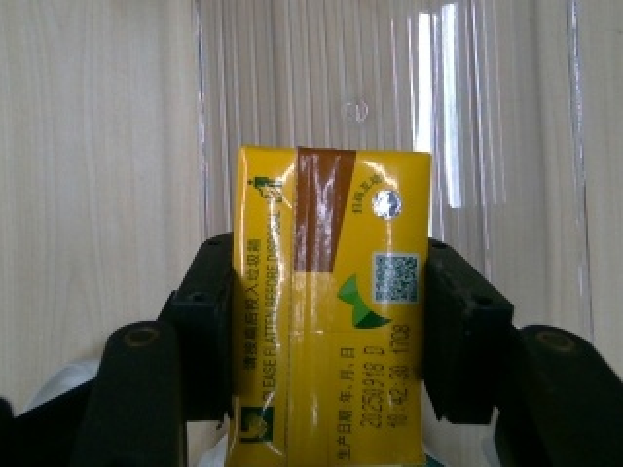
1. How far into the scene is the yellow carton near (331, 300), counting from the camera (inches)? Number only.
3.1
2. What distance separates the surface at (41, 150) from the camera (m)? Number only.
0.231
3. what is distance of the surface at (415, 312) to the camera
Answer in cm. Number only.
8.2
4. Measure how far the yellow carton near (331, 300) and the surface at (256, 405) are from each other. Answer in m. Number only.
0.024
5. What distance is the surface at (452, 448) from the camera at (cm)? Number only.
24.5
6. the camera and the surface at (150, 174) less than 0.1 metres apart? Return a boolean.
False
